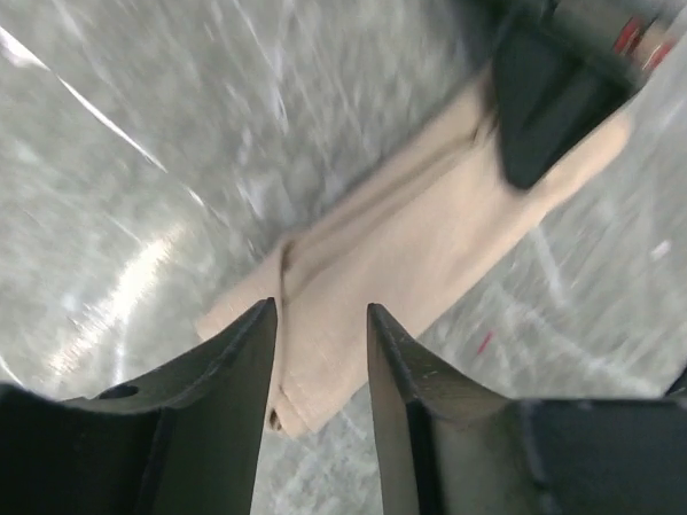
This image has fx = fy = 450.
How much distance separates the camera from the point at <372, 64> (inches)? 9.7 in.
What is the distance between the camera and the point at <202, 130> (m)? 0.230 m.
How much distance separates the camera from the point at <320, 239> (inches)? 9.6 in.
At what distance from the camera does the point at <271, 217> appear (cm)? 24.1 cm.
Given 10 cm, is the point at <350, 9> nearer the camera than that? No.
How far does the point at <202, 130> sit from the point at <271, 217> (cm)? 5.7 cm.
